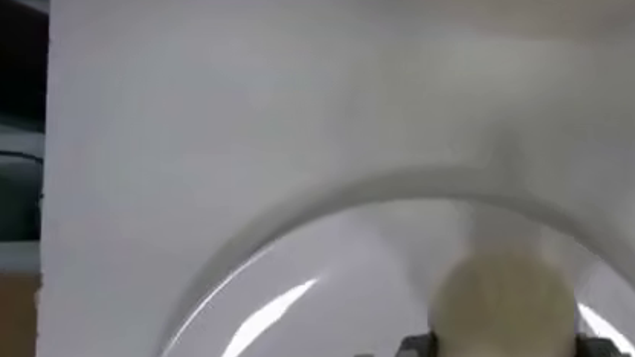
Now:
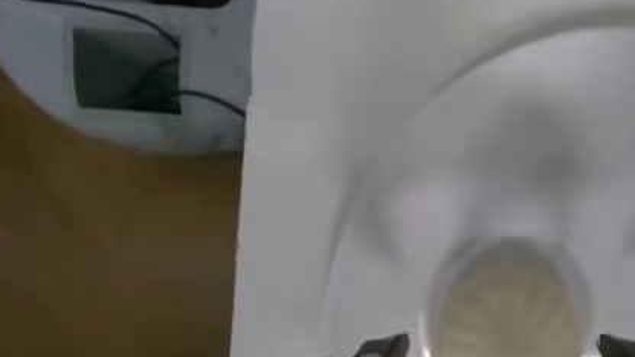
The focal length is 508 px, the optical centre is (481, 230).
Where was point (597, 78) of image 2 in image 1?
[380, 243]
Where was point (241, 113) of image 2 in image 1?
hidden
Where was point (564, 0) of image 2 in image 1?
[350, 166]
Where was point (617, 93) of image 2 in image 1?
[402, 254]
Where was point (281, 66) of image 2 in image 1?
[74, 258]
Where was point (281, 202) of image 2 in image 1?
out of view
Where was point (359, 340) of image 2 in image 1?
out of view
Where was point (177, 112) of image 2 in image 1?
hidden
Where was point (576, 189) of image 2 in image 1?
[375, 349]
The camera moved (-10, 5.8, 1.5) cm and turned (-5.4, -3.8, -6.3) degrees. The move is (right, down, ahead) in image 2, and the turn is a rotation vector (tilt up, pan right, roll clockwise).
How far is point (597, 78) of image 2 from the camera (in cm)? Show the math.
Same point in image 1: (380, 243)
Lens distortion: small
Without the rotation = (380, 243) rotated by (5.4, 3.8, 6.3) degrees = (416, 186)
Shift in x = 416 − 597 = -181 px
Pixels from centre = 416 − 481 = -65 px
Depth = (focal length × move right − pixels from centre × move ahead) / shift = (508 × (-10) − (-65) × 1.5) / (-181) = (-5080 − (-97.5)) / (-181) = -4982.5 / (-181) = 27.5 cm
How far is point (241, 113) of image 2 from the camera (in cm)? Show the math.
Same point in image 1: hidden, so can't triangulate
Depth by eye ≈ 82.8 cm
